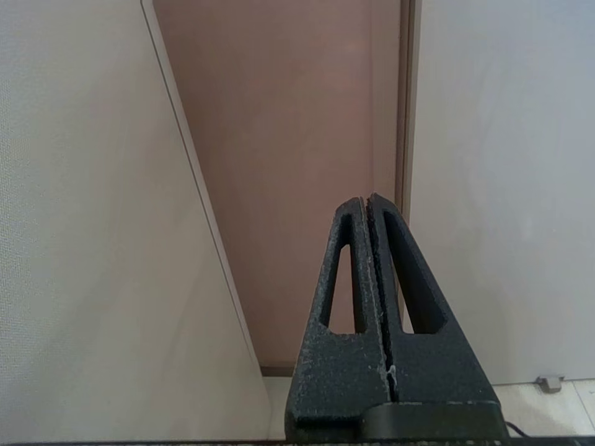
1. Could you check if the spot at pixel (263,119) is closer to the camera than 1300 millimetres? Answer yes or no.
Yes
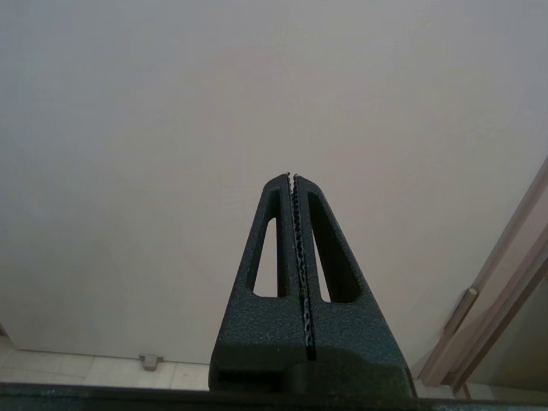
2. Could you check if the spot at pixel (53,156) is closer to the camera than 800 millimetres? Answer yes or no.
Yes
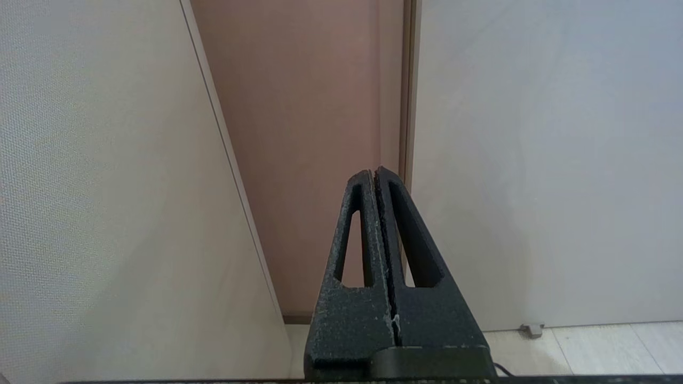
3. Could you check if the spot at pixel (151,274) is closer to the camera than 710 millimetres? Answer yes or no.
Yes
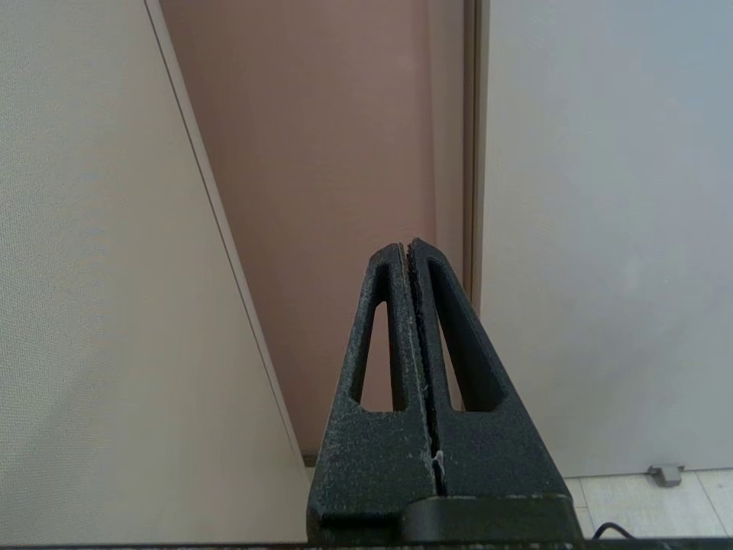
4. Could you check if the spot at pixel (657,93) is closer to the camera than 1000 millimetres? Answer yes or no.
Yes
